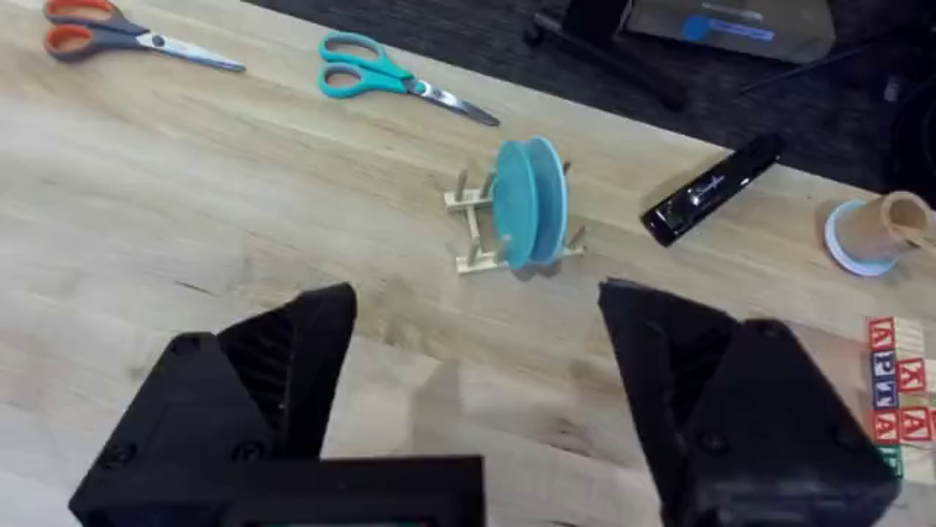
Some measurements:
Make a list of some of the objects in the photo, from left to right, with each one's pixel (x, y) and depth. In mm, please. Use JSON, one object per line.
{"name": "orange scissors", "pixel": [81, 30], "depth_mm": 549}
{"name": "teal scissors", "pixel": [382, 75], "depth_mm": 572}
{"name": "teal plate", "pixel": [515, 202], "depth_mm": 462}
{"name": "teal plate", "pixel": [549, 174], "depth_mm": 441}
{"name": "light blue saucer", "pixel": [863, 268], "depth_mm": 557}
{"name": "wooden letter block", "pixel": [881, 331], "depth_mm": 533}
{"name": "wooden letter block", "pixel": [884, 363], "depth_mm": 522}
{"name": "wooden letter block", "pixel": [885, 422], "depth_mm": 505}
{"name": "wooden letter block", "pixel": [885, 395], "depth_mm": 512}
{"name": "wooden cup", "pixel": [889, 226], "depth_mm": 509}
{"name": "wooden letter block", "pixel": [891, 454], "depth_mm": 489}
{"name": "wooden letter block", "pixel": [911, 374], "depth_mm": 491}

